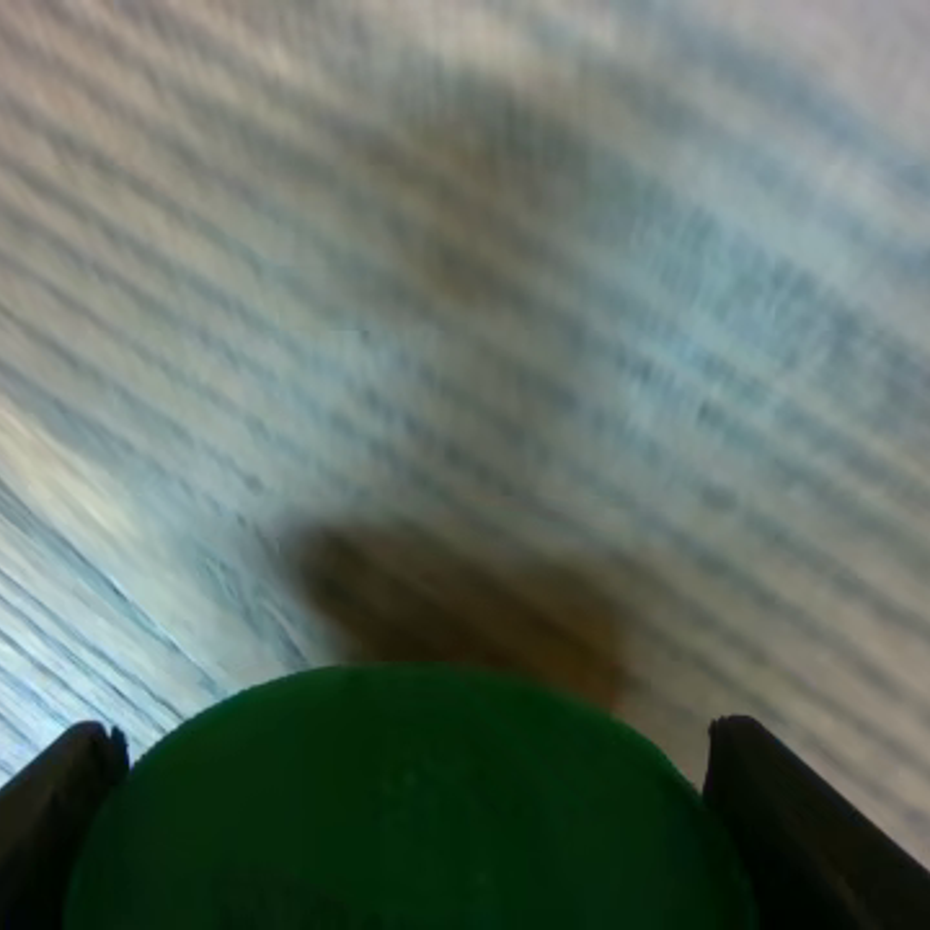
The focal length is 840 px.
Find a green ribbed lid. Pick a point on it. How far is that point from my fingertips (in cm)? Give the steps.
Where the fingertips would meet: pixel (435, 769), depth: about 9.5 cm
Green ribbed lid: pixel (378, 796), depth: about 7.9 cm
Ahead = object depth - fingertip depth = 7.9 - 9.5 = -1.6 cm
Right of the fingertips: about -0.5 cm
Down from the fingertips: about -0.3 cm
Distance = sqrt(ahead^2 + right^2 + down^2) = sqrt((-1.6)^2 + (-0.5)^2 + (-0.3)^2) = 1.7 cm
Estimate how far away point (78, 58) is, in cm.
11.5
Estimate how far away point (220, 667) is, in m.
0.13
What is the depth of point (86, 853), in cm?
7.8
